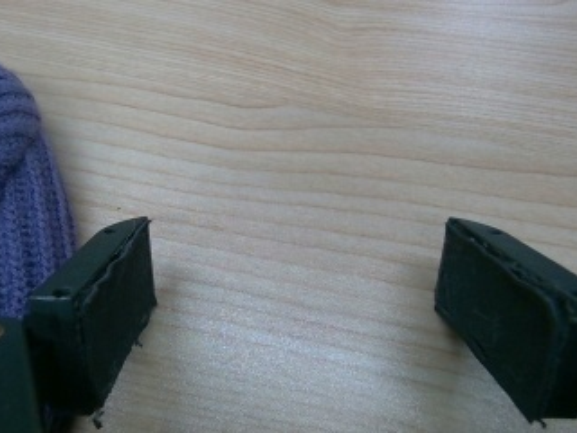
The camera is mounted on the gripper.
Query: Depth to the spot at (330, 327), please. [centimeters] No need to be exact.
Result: Looks like 10 centimeters.
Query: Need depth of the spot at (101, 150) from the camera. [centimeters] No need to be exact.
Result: Looks like 12 centimeters.
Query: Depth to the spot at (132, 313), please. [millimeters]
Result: Roughly 77 millimeters from the viewpoint.
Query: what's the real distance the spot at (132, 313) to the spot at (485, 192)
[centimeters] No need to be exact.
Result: I'd say 11 centimeters.
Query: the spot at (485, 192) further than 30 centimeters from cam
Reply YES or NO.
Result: NO
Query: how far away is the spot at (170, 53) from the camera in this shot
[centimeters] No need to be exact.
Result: 15 centimeters.
